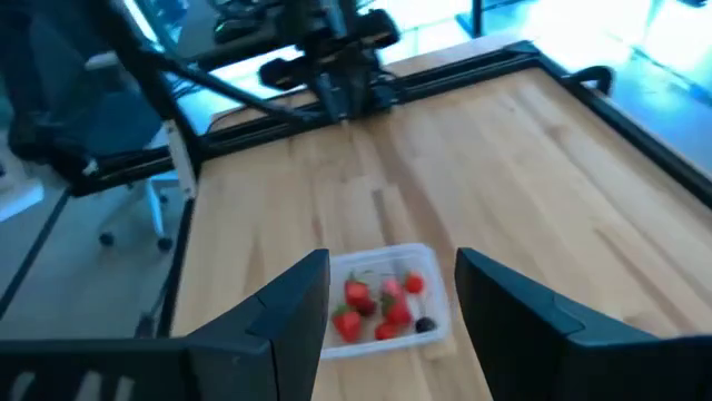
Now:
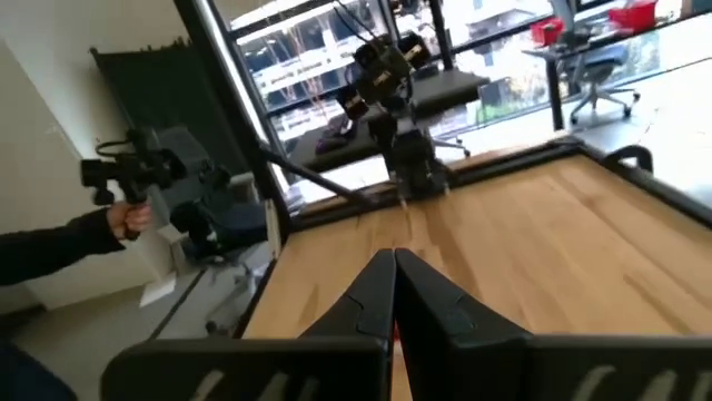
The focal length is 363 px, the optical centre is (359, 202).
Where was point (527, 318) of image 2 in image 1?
hidden
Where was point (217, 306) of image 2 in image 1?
[110, 216]
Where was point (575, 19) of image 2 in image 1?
out of view
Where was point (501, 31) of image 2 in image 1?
out of view
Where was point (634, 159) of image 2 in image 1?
[596, 82]
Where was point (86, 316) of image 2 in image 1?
out of view
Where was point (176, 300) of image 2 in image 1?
[49, 211]
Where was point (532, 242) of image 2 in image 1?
[500, 183]
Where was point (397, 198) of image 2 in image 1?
[334, 116]
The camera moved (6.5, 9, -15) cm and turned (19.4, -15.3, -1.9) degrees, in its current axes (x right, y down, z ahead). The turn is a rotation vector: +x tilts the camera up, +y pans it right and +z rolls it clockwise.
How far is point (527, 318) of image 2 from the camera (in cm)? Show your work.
Match in image 1: hidden, so can't triangulate
Depth by eye ≈ 48.1 cm
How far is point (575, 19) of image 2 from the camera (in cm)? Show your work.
Match in image 1: out of view, so can't triangulate
Depth by eye ≈ 274.1 cm
